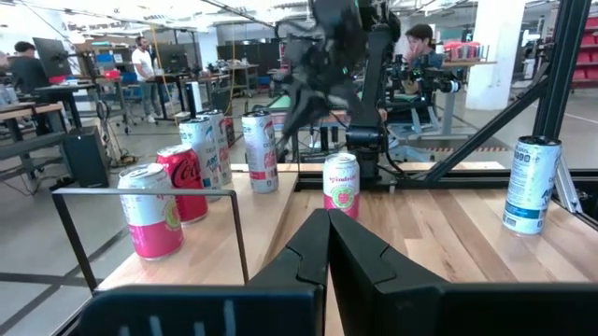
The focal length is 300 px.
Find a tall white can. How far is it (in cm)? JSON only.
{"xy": [215, 115], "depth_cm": 58.1}
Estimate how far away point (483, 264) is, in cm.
43.8
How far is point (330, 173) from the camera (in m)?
0.534
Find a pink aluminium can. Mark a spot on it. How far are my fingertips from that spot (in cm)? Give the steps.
Where the fingertips would meet: at (329, 223), depth ≈ 11.0 cm
Pink aluminium can: at (341, 166), depth ≈ 52.5 cm
Forward = object depth - fingertip depth = 52.5 - 11.0 = 41.5 cm
Right of the fingertips ≈ 6.0 cm
Down from the fingertips ≈ -2.6 cm
Distance = √(forward² + right² + down²) = √(41.5² + 6.0² + (-2.6)²) = 42.0 cm
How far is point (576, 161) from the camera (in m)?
2.672
